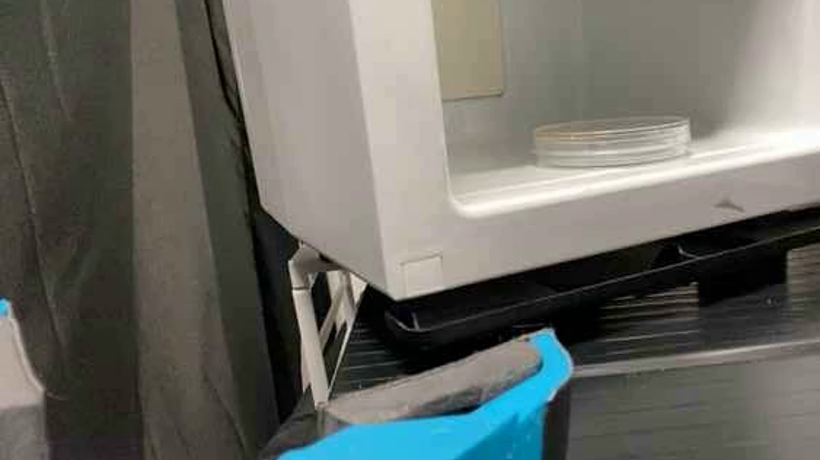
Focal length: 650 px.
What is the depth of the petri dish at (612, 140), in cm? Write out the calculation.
Real size ≈ 9.4 cm
Edges: (533, 149), (690, 137)
Size in pixels = sqrt((690 - 533)^2 + (149 - 137)^2) = 157 px
Distance = focal length * real size / size in pixels = 650 * 9.4 / 157 = 38.9 cm
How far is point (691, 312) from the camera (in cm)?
34.5
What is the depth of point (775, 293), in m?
0.358
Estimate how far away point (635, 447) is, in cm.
23.1
